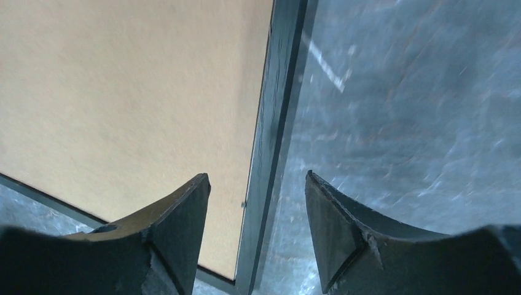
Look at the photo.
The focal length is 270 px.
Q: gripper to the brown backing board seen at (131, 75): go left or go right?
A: left
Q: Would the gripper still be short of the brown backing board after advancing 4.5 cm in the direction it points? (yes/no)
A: yes
